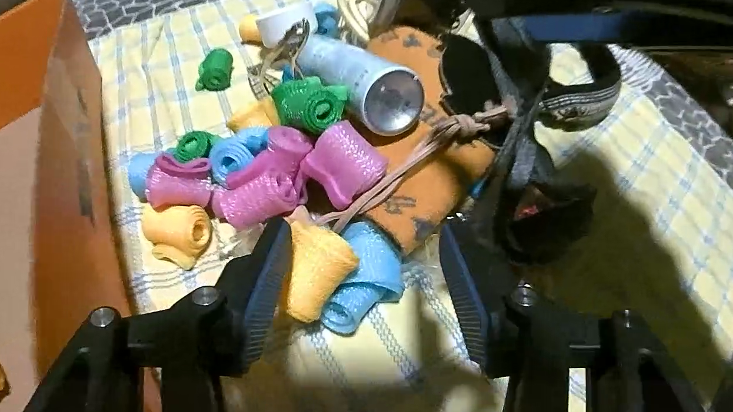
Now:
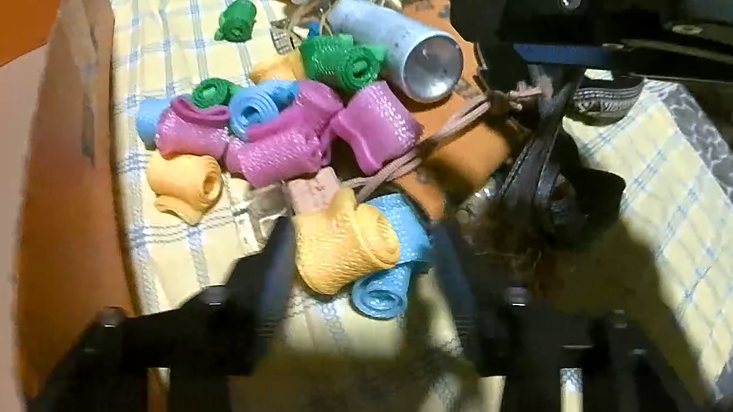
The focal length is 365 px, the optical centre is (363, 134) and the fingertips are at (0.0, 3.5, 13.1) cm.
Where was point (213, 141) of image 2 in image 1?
[198, 191]
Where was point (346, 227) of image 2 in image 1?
[324, 254]
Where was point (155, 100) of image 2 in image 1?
[144, 155]
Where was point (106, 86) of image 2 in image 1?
[99, 144]
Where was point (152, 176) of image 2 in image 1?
[147, 227]
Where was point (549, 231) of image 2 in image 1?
[519, 250]
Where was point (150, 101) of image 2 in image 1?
[140, 156]
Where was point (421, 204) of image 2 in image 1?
[392, 233]
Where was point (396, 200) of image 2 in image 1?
[369, 232]
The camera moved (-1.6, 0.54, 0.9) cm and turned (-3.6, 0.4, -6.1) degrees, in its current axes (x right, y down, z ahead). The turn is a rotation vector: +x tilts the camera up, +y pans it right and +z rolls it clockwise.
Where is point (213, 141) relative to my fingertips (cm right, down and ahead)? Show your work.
Match in image 1: (198, 191)
Lens distortion: too large to triangulate
Estimated depth ≈ 15.8 cm
Right of the camera ≈ -6.9 cm
Down from the camera ≈ 0.3 cm
From the fingertips = (right, down, depth) − fingertips = (-6.9, 0.3, 15.8) − (0.0, 3.5, 13.1) = (-6.9, -3.2, 2.7) cm
Between the fingers? no
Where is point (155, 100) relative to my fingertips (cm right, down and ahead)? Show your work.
Match in image 1: (144, 155)
Lens distortion: too large to triangulate
Estimated depth ≈ 16.7 cm
Right of the camera ≈ -10.8 cm
Down from the camera ≈ -1.8 cm
From the fingertips = (right, down, depth) − fingertips = (-10.8, -1.8, 16.7) − (0.0, 3.5, 13.1) = (-10.8, -5.3, 3.6) cm
Between the fingers? no
